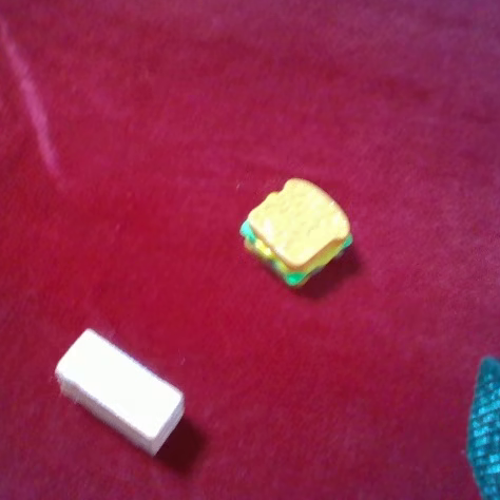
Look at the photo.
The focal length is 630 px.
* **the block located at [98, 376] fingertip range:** 8.8 inches
